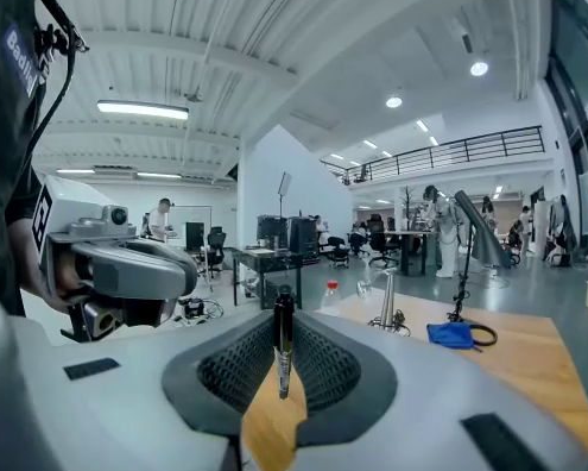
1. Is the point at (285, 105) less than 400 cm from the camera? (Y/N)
Y.
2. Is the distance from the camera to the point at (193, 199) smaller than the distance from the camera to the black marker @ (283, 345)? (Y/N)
N.
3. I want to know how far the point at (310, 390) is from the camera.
Approximately 8.4 cm.
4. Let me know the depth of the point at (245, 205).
Approximately 313.7 cm.
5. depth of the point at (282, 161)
Approximately 345.3 cm.
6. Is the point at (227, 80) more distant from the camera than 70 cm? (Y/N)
Y.
